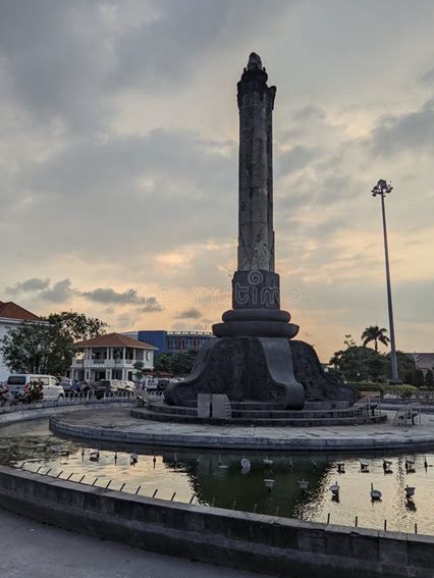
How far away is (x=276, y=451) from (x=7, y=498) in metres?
5.97

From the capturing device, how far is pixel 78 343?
65.6 meters

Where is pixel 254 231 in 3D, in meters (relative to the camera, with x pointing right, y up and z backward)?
(1.47, 2.25, -19.76)

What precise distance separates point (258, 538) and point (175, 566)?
834 millimetres

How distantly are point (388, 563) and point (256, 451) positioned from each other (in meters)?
6.89

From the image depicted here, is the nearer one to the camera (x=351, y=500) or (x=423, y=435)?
(x=351, y=500)

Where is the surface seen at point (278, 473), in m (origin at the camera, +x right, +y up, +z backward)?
(1.10, -3.28, -8.91)

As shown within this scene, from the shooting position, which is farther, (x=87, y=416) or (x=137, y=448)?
(x=87, y=416)

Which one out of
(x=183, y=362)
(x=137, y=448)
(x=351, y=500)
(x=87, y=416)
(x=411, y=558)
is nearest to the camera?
(x=411, y=558)

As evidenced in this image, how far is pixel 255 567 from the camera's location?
454cm

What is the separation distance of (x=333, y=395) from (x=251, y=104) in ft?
39.4

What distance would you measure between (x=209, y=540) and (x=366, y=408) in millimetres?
13192

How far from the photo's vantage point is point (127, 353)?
66035 millimetres

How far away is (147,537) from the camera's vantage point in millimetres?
5081

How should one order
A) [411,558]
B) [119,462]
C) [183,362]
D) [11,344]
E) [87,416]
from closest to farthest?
[411,558], [119,462], [87,416], [11,344], [183,362]

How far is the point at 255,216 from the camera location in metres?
19.8

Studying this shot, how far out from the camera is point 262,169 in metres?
20.2

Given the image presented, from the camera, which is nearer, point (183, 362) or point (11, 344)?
point (11, 344)

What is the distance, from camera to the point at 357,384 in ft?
124

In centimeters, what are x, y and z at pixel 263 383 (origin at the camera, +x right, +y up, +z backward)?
(155, -317, -1675)

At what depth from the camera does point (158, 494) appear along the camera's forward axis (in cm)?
723

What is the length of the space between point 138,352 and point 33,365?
27.2 metres

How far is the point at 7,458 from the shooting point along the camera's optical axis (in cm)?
1013
